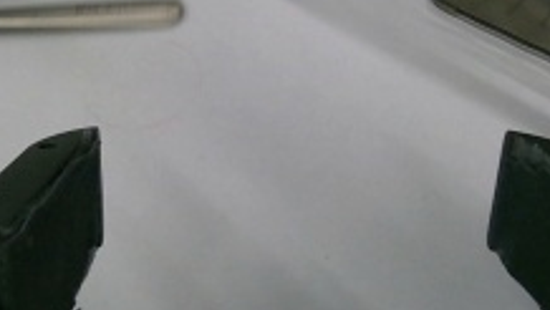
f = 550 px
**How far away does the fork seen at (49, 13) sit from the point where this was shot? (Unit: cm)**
19.4

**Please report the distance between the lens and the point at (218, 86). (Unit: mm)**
174

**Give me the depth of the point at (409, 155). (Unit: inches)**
6.3

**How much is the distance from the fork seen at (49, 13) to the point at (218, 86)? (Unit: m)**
0.074

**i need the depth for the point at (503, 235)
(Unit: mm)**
96

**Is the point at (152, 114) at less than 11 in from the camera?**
yes

